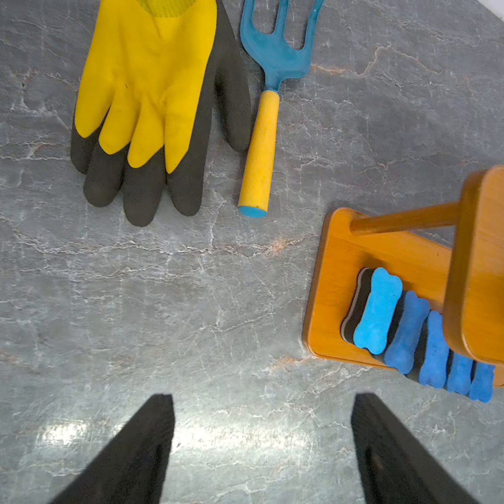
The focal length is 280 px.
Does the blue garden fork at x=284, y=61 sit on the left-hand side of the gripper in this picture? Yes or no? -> No.
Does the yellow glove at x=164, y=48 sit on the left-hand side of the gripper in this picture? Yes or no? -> Yes.
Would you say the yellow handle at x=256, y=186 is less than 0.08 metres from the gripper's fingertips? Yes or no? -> No.
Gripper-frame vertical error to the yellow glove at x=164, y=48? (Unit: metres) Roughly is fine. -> Up 0.12 metres.
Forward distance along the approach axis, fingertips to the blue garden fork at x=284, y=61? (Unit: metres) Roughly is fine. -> 0.24 metres.
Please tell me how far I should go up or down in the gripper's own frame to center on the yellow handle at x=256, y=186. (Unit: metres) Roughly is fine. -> Up 0.03 metres.
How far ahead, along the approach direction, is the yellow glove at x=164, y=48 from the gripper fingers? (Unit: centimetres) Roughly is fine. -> 20 centimetres.
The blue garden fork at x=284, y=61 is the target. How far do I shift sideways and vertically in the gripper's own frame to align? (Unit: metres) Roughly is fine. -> Right 0.02 metres / up 0.11 metres.
